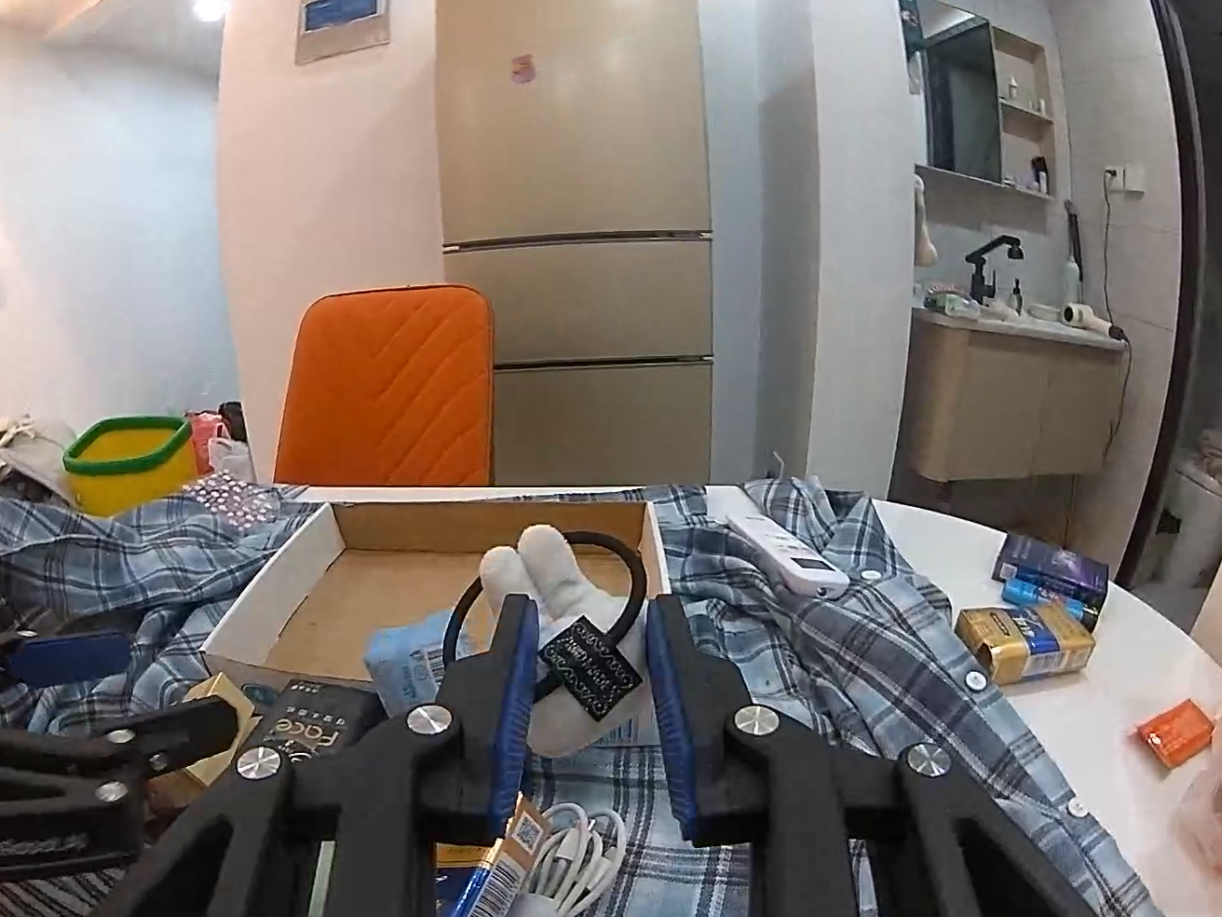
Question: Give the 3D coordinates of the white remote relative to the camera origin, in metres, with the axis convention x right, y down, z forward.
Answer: (0.119, 0.061, 0.326)

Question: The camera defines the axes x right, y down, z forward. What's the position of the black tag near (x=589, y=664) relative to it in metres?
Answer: (-0.001, 0.043, 0.117)

